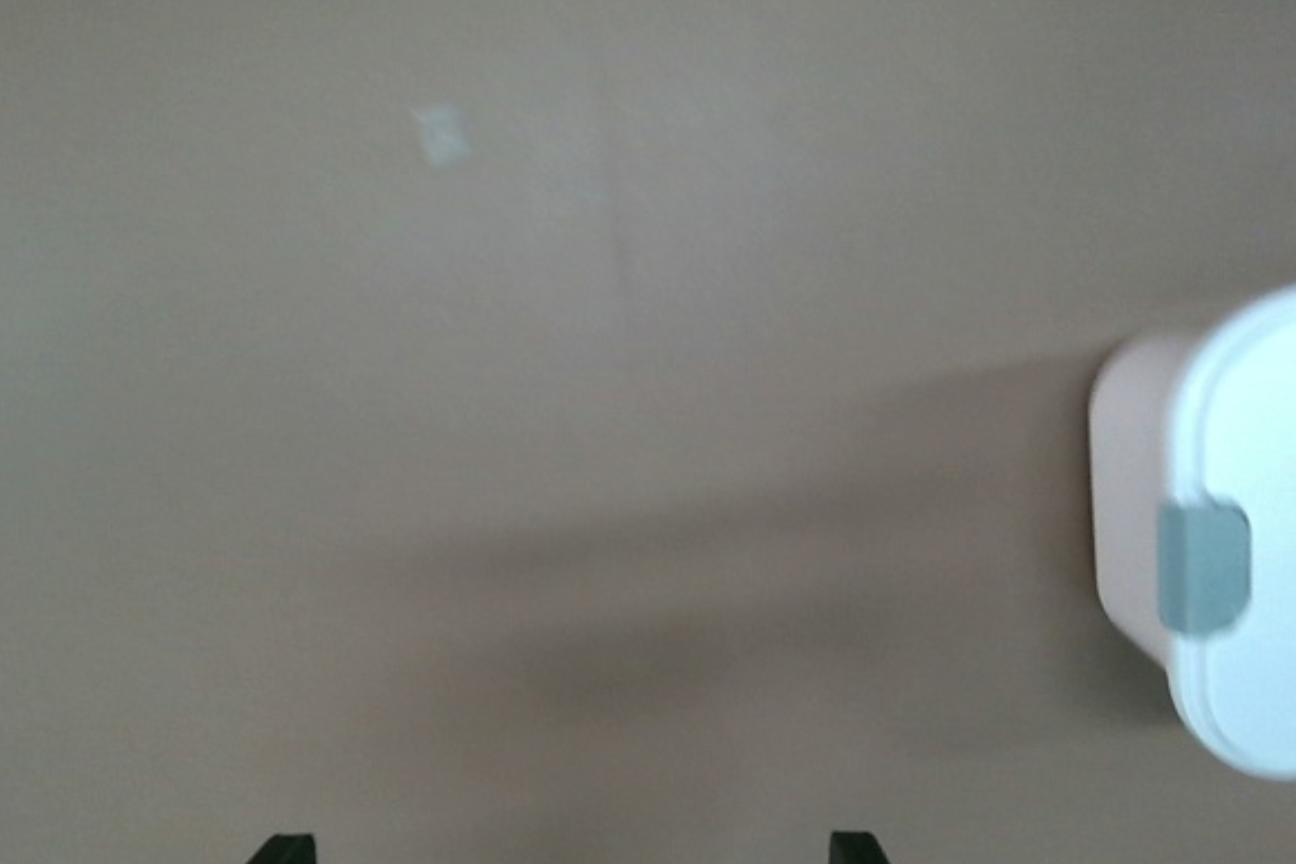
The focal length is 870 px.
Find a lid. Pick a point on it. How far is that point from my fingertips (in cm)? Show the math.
Where the fingertips would meet: pixel (574, 852), depth: about 16.4 cm
Lid: pixel (1252, 515), depth: about 39.6 cm
Ahead = object depth - fingertip depth = 39.6 - 16.4 = 23.2 cm
Right of the fingertips: about 29.7 cm
Down from the fingertips: about -6.6 cm
Distance = sqrt(ahead^2 + right^2 + down^2) = sqrt(23.2^2 + 29.7^2 + (-6.6)^2) = 38.3 cm
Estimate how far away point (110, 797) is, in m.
0.601
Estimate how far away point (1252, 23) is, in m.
0.477
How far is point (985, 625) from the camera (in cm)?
56.1
